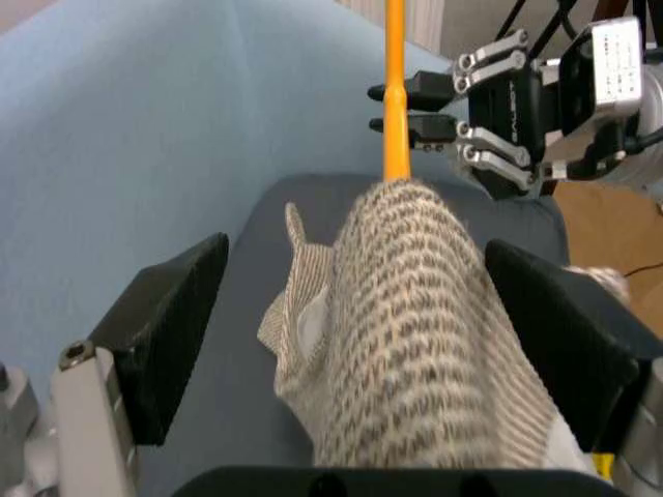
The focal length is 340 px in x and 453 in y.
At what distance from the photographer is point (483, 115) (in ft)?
0.92

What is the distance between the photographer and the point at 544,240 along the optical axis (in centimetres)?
59.2

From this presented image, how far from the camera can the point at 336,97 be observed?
64.4 centimetres

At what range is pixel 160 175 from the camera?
1.681 ft

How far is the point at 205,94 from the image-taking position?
0.58 meters

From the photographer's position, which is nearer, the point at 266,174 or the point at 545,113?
the point at 545,113

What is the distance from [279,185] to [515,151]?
1.869ft

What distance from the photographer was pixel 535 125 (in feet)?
0.86

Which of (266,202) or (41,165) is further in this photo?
(266,202)

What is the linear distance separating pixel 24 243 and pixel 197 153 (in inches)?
10.76

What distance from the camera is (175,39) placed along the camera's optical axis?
1.689 feet

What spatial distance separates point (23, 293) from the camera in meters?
0.36

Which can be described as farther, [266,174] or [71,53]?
[266,174]

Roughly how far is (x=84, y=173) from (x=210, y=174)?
0.23 metres

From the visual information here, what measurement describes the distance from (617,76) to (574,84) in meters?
0.03

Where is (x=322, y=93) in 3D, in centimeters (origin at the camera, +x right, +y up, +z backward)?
(-1.1, 23.0, -65.0)

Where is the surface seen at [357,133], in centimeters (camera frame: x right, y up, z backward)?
(5.9, 17.8, -67.0)

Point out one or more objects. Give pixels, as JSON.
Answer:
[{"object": "knit vest", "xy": [415, 342]}]
